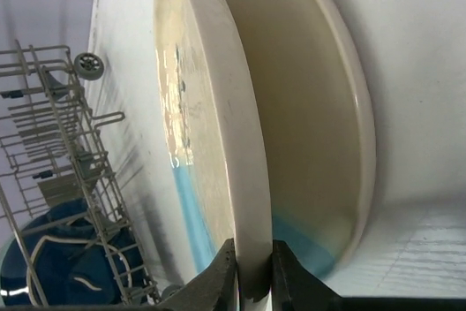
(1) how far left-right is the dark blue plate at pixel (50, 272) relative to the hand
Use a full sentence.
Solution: The horizontal offset in the image from the tool tip to the dark blue plate at pixel (50, 272) is 241 millimeters to the left.
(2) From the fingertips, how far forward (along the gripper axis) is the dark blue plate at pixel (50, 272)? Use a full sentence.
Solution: In the pointing direction, the distance still to close between the jaws and the dark blue plate at pixel (50, 272) is 123 millimeters.
